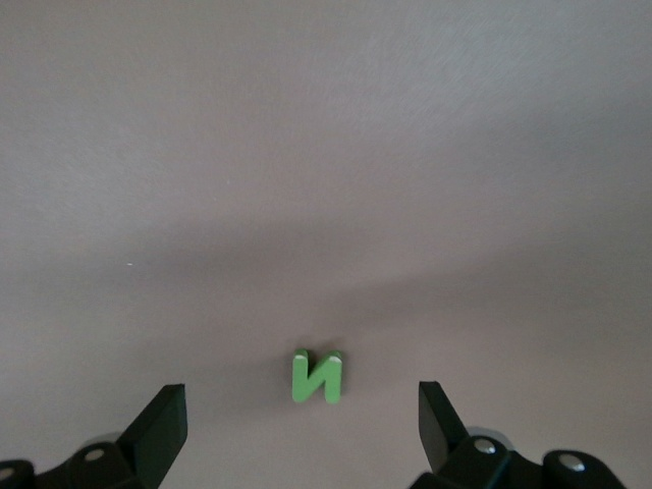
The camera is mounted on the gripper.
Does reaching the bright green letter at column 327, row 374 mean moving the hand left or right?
right
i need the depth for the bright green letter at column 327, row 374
~24.2 centimeters
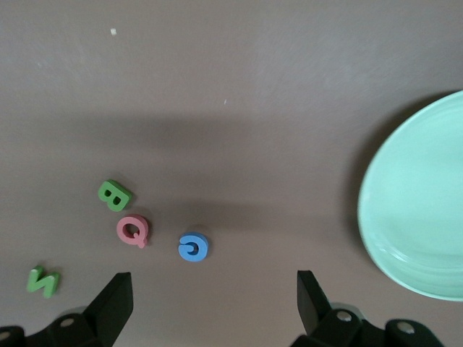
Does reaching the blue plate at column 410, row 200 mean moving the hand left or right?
right
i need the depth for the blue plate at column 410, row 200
~26.9 centimeters
